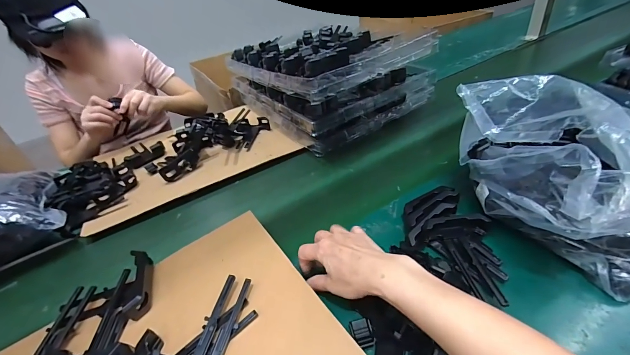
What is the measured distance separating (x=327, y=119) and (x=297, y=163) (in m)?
0.114

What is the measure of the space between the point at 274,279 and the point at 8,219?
0.482 meters

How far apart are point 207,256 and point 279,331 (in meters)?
0.158

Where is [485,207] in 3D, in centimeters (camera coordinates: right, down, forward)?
(23.8, 4.1, 42.0)

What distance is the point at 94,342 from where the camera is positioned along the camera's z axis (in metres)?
0.351

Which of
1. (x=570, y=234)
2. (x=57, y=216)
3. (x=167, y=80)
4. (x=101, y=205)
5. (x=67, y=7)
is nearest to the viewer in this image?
(x=570, y=234)

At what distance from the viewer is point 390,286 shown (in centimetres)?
29.1

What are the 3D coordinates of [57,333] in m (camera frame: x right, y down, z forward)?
(-0.308, 0.186, 0.360)

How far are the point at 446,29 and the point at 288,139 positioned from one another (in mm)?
1084

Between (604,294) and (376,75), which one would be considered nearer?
(604,294)

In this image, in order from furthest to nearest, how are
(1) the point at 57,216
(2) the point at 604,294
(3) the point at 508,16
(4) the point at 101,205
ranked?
(3) the point at 508,16
(4) the point at 101,205
(1) the point at 57,216
(2) the point at 604,294

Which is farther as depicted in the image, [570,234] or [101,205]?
[101,205]

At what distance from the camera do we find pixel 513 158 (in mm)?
363

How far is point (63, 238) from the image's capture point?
56.2cm

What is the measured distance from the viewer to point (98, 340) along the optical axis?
352 mm

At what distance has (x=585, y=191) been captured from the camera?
289 millimetres

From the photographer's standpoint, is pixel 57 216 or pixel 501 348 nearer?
pixel 501 348

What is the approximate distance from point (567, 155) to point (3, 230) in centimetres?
80.8

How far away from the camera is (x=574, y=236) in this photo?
1.026 feet

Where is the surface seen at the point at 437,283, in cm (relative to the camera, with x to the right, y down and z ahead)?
(11.5, 9.9, 28.4)

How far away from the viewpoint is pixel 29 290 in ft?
1.558

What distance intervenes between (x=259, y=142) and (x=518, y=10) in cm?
139.9

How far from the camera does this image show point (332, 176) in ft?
1.977
